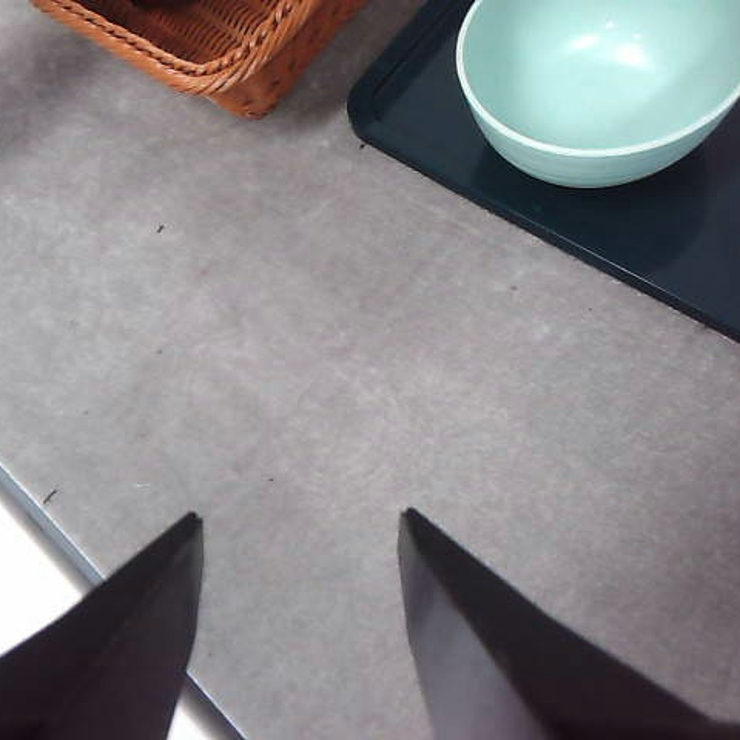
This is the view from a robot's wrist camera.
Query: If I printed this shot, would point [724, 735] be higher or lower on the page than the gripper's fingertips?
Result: Point [724, 735] is lower in the shot.
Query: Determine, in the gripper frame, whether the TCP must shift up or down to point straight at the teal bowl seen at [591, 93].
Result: To aim directly at the teal bowl seen at [591, 93], the end effector must shift, in its own frame, up.
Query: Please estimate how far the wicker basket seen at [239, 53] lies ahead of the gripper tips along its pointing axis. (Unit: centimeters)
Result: Something like 27.0 cm.
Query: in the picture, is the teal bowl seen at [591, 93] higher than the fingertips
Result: Yes.
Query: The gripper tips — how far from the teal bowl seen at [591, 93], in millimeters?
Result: 310 mm in a straight line.
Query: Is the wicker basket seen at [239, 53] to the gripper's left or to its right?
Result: From what I can see, left.
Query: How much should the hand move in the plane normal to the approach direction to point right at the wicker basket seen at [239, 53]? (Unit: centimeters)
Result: The gripper should go 2.9 cm left and 9.2 cm up.
